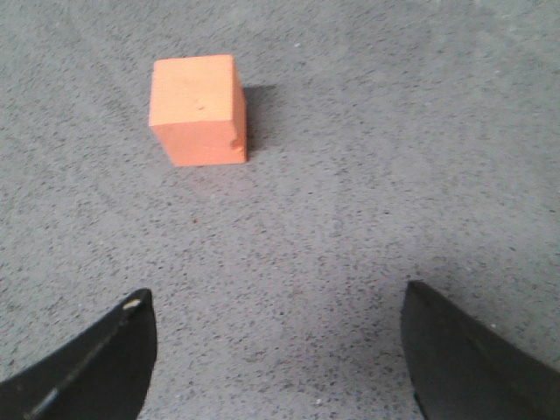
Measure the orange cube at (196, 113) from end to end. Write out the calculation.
Physical size ≈ 8.3 cm
Edges: (194, 57), (199, 164)
Apparent size = √((199 - 194)² + (164 - 57)²) = 107 px
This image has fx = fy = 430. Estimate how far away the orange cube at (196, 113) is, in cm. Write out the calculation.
Distance = focal length × physical size / apparent size = 430 × 8.3 / 107 = 33.4 cm
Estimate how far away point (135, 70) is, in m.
0.407
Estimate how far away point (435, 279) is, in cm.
30.5
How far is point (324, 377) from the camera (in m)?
0.285
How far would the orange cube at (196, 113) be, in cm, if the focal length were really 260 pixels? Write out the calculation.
Distance = focal length × physical size / apparent size = 260 × 8.3 / 107 = 20.2 cm
